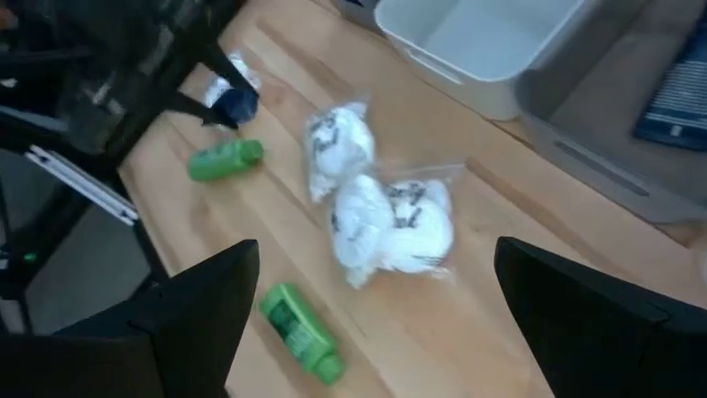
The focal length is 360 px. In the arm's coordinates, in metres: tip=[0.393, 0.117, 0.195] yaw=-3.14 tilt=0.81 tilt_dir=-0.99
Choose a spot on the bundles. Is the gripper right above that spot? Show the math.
Bundles: at (387, 210)
Spot straight below the gripper: (497, 287)
Error right in the image ~ -0.068 m
Error up in the image ~ 0.059 m
Image right, in the arm's axes = (cos(yaw), sin(yaw)) = (cos(-3.14), sin(-3.14)) = (-1.000, -0.002)
Image up, in the arm's axes = (-sin(yaw), cos(yaw)) = (0.002, -1.000)
Move = error right * image right + error up * image up = -0.068 * (-1.000, -0.002) + 0.059 * (0.002, -1.000) = (0.068, -0.059) m
New position = tip + move = (0.393, 0.117) + (0.068, -0.059) = (0.461, 0.058) m
Length of the move = sqrt(0.068**2 + (-0.059)**2) = 0.090 m
Lined up (within 0.02 m)? 0.090 >= 0.02, so no
